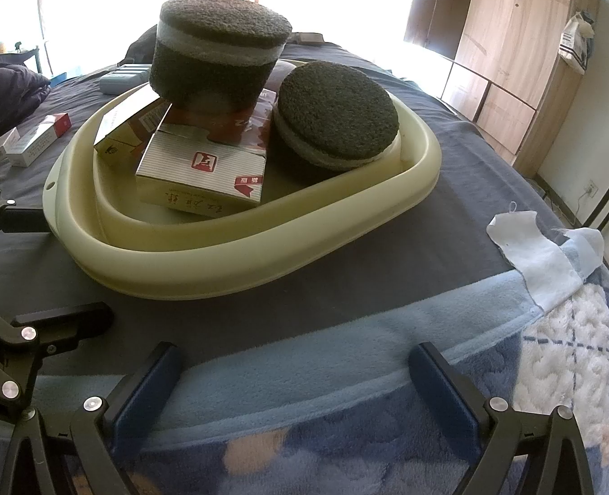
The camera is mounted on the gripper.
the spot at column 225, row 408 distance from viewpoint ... 0.095 m
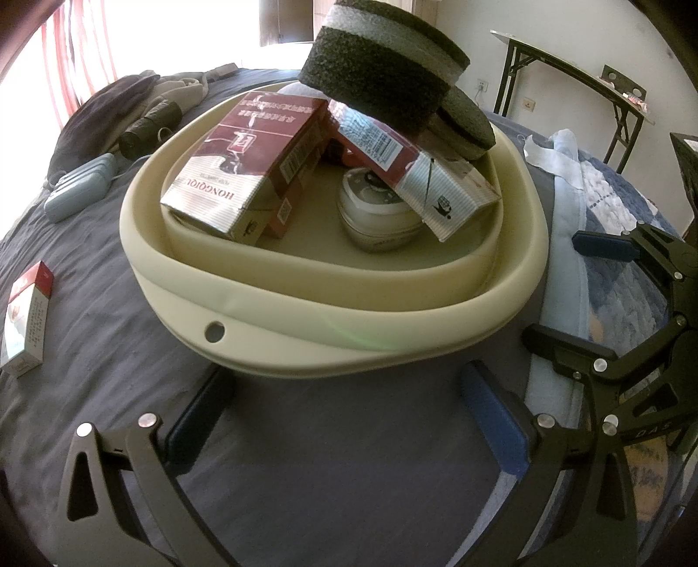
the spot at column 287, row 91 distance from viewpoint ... 0.145 m
